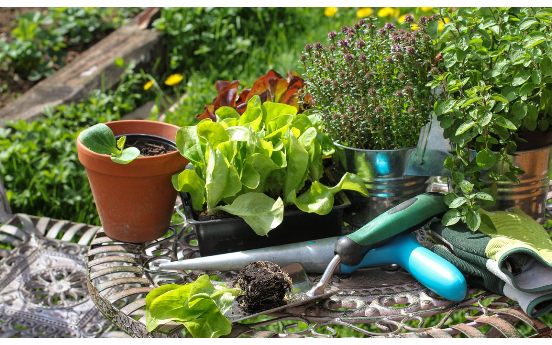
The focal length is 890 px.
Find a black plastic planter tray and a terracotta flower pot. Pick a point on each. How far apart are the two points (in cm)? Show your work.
Black plastic planter tray: pixel (279, 235), depth ≈ 102.7 cm
Terracotta flower pot: pixel (134, 185), depth ≈ 103.5 cm
Difference in the image plane ≈ 17.9 cm
Depth difference = 103.5 - 102.7 = 0.8 cm
Distance = √(difference in the image plane² + depth difference²) = √(17.9² + 0.8²) = 17.9 cm
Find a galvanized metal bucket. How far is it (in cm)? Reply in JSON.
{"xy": [376, 181], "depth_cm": 104.5}
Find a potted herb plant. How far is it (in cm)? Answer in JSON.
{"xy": [373, 104], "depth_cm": 100.9}
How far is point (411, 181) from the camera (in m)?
1.054
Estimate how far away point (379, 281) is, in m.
0.988
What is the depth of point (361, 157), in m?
1.033
